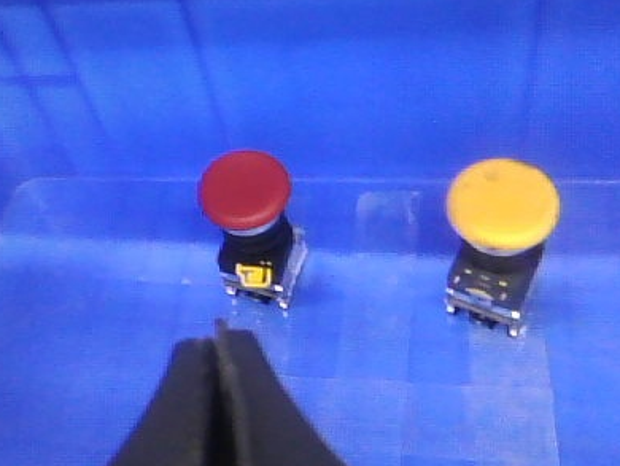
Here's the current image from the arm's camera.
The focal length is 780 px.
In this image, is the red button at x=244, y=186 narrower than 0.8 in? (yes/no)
no
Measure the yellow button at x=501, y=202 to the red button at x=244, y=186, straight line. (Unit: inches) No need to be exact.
It's about 4 in.
